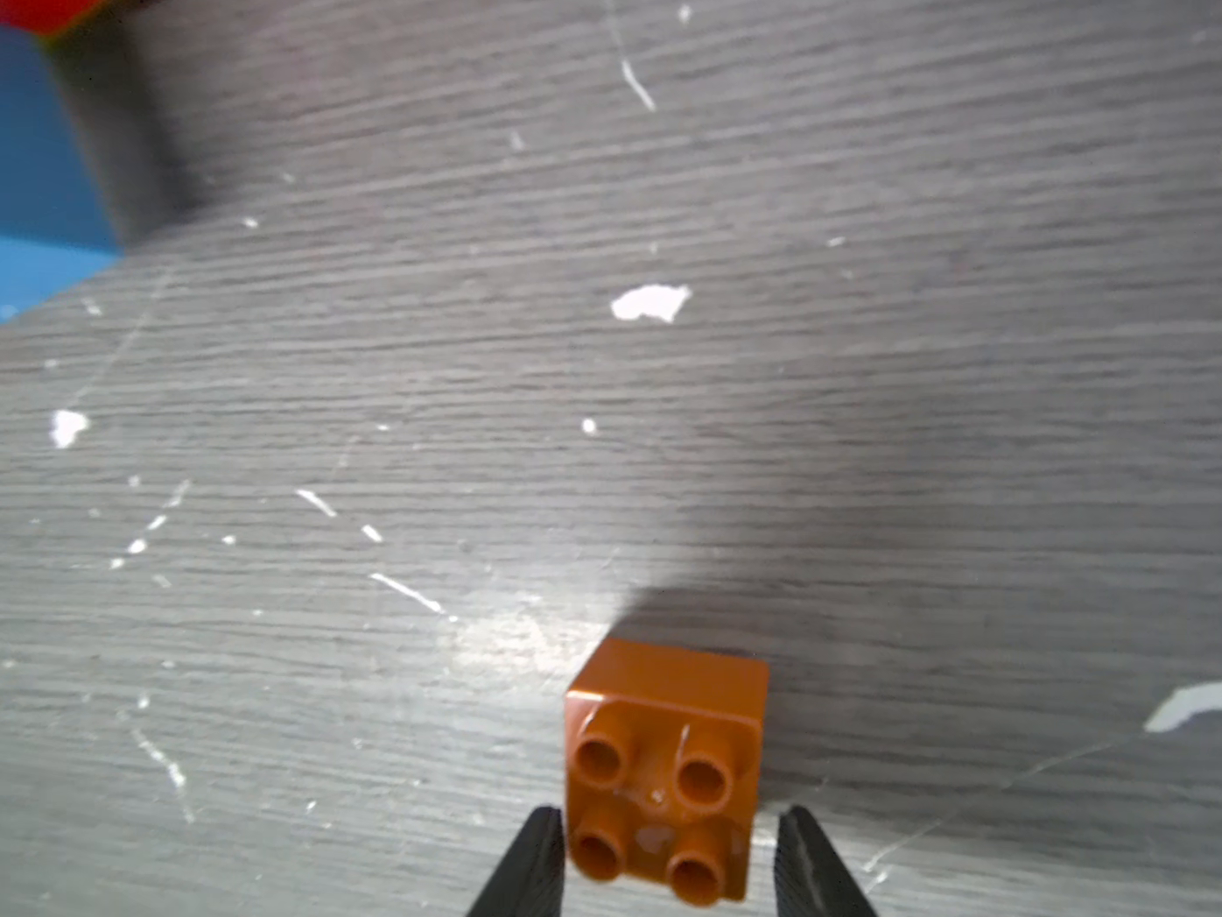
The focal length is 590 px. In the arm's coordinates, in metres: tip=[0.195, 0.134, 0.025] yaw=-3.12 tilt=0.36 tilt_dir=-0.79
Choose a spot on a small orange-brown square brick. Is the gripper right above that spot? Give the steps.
Small orange-brown square brick: pixel (661, 707)
Spot straight below the gripper: (683, 834)
Offset right in the picture: about -0.004 m
Offset up in the picture: about 0.021 m
Picture right, in the arm's axes = (cos(yaw), sin(yaw)) = (cos(-3.12), sin(-3.12)) = (-1.000, -0.022)
Picture up, in the arm's axes = (-sin(yaw), cos(yaw)) = (0.022, -1.000)
Move = offset right * picture right + offset up * picture up = -0.004 * (-1.000, -0.022) + 0.021 * (0.022, -1.000) = (0.004, -0.021) m
New position = tip + move = (0.195, 0.134) + (0.004, -0.021) = (0.199, 0.113) m
Length of the move = sqrt(0.004^2 + (-0.021)^2) = 0.021 m
Lined up (within 0.02 m)? 0.021 >= 0.02, so no
